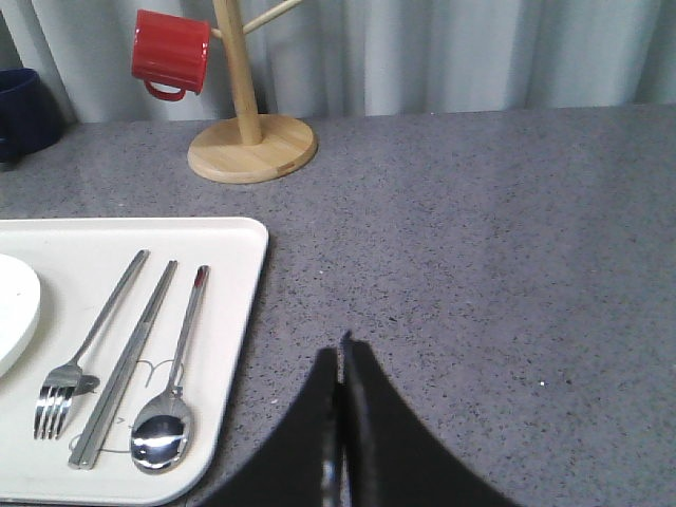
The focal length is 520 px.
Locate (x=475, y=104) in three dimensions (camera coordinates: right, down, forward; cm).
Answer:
(18.0, -17.5, 66.5)

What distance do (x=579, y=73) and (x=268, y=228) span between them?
0.43 metres

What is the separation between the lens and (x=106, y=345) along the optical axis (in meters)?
0.39

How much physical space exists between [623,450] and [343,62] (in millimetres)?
499

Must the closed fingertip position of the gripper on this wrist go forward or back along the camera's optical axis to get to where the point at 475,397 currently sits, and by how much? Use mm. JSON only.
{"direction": "forward", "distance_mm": 226}

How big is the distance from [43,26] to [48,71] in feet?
0.18

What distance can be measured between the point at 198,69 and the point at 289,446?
0.48 meters

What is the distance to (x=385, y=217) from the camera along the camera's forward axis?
501mm

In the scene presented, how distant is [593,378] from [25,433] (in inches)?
14.70

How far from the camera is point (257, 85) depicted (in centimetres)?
66.5

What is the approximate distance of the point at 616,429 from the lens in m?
0.32

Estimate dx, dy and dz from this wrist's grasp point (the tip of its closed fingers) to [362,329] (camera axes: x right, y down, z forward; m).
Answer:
(0.018, 0.034, 0.277)

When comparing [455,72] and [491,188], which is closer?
[491,188]

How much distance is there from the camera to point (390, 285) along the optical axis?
42.8 centimetres

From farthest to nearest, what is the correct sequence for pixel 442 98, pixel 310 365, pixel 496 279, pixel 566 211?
pixel 442 98, pixel 566 211, pixel 496 279, pixel 310 365

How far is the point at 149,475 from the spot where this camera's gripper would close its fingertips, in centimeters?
25.0

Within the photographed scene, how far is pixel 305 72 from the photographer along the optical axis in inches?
25.38

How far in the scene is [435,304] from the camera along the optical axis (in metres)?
0.41

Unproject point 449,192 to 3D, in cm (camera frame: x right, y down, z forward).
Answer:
(11.6, -4.9, 52.7)

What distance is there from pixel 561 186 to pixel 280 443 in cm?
51.3

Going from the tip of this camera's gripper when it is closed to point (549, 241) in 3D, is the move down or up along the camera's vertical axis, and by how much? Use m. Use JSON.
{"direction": "up", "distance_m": 0.032}

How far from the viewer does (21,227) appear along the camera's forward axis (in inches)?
20.03

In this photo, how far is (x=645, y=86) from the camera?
0.65m

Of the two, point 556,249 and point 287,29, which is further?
point 287,29

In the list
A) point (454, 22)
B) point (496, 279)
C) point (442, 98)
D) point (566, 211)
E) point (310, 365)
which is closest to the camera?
point (310, 365)

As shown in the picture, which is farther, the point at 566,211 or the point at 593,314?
the point at 566,211

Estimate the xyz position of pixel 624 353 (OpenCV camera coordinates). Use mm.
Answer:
(201, 78, 364)
